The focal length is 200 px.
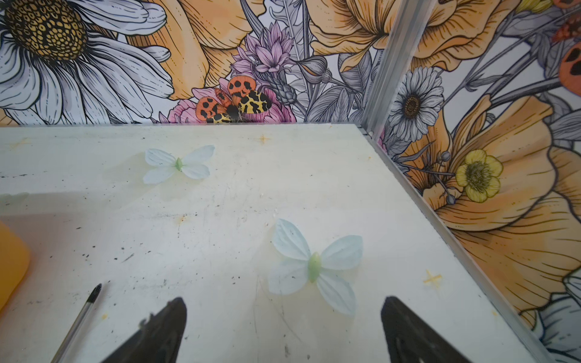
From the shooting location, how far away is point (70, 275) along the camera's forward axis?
0.189m

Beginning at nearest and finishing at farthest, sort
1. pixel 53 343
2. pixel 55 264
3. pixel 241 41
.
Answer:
pixel 53 343
pixel 55 264
pixel 241 41

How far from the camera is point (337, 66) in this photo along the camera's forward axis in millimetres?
398

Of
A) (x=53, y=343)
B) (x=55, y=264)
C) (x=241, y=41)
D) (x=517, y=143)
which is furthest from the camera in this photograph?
(x=241, y=41)

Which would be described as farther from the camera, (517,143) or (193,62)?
(193,62)

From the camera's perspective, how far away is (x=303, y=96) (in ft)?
1.399

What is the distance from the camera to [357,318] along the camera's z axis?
18.0 cm

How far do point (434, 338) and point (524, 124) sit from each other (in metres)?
0.291

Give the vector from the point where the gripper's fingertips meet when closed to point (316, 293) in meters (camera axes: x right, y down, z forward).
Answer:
(0.030, 0.042, 0.099)

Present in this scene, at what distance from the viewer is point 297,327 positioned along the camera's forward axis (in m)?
0.173

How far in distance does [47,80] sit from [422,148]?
649 mm

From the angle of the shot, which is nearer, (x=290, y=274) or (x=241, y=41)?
(x=290, y=274)

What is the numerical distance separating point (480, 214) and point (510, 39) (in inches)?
7.76

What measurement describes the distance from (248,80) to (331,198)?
271 millimetres

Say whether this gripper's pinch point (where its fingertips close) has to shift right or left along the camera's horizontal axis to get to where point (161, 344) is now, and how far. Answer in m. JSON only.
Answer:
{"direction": "left", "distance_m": 0.044}

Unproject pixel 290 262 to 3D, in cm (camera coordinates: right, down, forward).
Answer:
(0.6, 7.2, 21.2)

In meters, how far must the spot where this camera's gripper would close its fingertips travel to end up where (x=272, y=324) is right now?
0.099

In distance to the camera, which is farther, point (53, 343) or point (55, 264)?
point (55, 264)

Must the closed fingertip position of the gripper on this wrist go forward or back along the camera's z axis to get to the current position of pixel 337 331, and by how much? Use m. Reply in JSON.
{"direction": "forward", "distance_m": 0.079}

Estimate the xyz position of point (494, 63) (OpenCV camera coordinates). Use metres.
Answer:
(0.258, -0.147, 0.252)

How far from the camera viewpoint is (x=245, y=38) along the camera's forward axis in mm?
347

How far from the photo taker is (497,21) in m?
0.247

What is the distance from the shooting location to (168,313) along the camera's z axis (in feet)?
0.263

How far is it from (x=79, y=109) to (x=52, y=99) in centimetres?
3.6

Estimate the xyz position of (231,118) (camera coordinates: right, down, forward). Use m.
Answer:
(-0.114, -0.141, 0.433)

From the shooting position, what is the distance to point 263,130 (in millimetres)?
383
